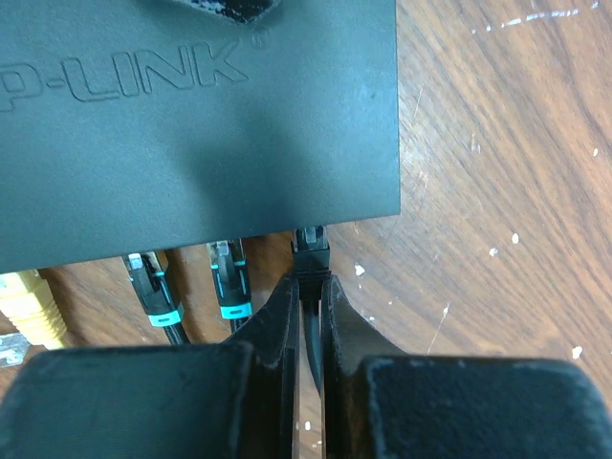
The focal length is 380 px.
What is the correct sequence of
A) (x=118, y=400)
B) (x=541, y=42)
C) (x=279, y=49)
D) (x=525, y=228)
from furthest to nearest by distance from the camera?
(x=525, y=228) → (x=541, y=42) → (x=279, y=49) → (x=118, y=400)

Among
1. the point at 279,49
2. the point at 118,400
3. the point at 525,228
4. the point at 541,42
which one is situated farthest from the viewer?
the point at 525,228

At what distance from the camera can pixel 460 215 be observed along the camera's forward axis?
0.150 meters

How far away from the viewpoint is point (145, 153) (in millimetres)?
101

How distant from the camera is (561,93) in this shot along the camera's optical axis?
13.6cm

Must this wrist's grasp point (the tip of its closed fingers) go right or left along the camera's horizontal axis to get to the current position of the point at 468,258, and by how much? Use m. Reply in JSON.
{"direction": "right", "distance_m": 0.067}

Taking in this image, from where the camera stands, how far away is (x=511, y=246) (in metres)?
0.159

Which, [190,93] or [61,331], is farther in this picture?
[61,331]

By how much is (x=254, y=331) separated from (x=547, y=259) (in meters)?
0.139

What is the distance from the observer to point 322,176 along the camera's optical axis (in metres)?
0.109

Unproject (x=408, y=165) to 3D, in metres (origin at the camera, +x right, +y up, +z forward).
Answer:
(0.035, 0.026, 0.140)

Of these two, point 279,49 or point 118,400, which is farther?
point 279,49

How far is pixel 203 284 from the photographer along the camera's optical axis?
0.484 ft

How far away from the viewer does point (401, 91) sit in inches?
5.07

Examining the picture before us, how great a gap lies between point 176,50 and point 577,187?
0.156 metres

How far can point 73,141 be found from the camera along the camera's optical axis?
98mm

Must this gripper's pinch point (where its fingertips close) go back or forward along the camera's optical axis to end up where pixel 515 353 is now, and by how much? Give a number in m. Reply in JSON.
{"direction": "forward", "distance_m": 0.034}

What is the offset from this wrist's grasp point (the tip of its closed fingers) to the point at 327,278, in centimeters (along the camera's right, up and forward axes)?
(0.6, 0.3, -1.7)

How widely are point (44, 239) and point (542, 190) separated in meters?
0.176

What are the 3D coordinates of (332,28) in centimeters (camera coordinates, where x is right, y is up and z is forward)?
(0.5, 5.2, 9.4)

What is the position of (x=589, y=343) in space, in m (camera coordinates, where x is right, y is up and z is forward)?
(0.139, -0.055, 0.187)

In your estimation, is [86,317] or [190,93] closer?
[190,93]

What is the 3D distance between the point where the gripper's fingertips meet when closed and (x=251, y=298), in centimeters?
2.5

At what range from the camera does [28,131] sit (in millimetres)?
96

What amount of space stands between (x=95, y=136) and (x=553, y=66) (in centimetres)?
15.0

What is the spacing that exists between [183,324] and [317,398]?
0.241ft
